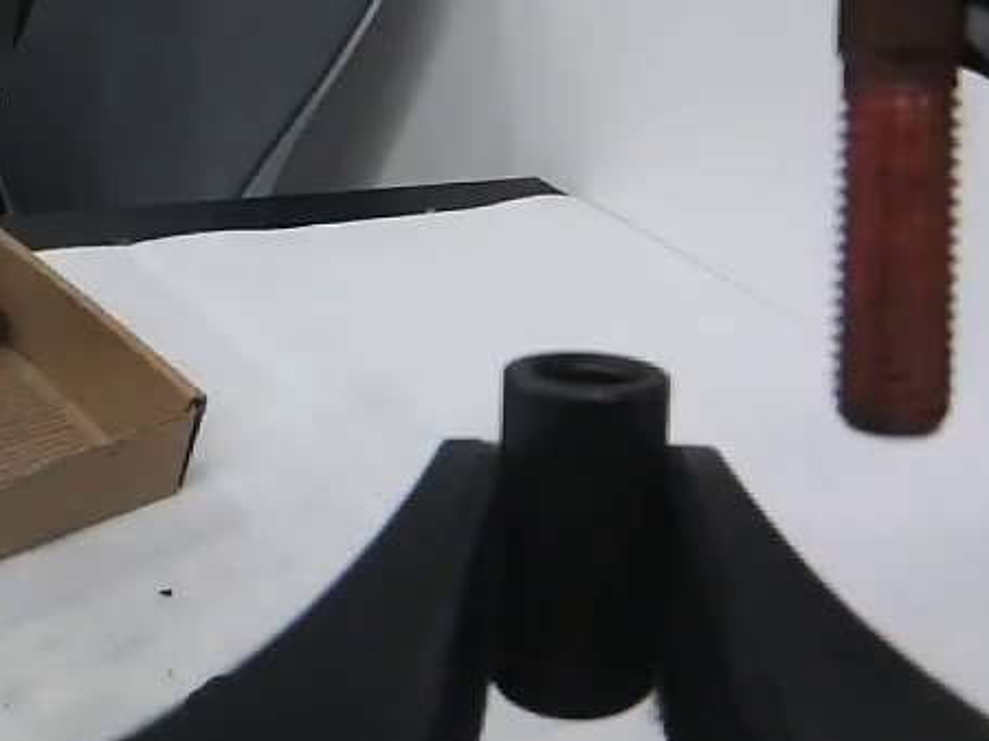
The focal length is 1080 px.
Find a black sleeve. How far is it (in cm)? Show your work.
Pixel: (585, 548)
Edges: (580, 352), (580, 720)
Span in pixels = 720 - 352 = 368 px
True span ≈ 3.6 cm
Depth = focal length · true span / span in pixels = 1080 · 3.6 / 368 = 10.6 cm
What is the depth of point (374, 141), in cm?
103.0
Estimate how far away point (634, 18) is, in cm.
81.9
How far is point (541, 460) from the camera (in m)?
0.102
